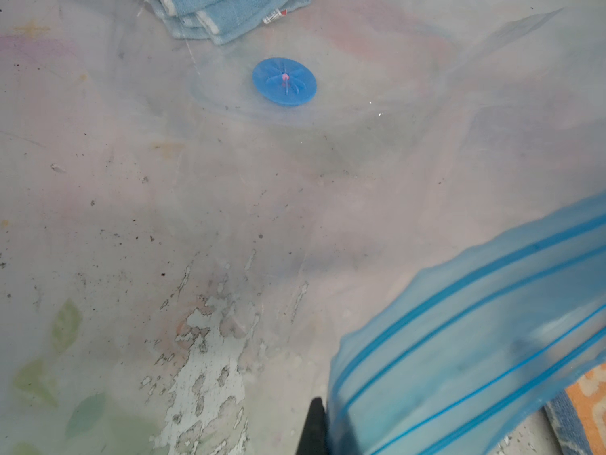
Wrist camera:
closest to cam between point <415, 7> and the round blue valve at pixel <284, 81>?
The round blue valve at pixel <284, 81>
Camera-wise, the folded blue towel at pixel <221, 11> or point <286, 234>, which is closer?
Point <286, 234>
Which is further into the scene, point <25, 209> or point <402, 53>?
Point <402, 53>
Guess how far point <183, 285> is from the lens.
19.4 centimetres
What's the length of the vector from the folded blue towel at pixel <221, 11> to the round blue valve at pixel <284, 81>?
8.1 centimetres
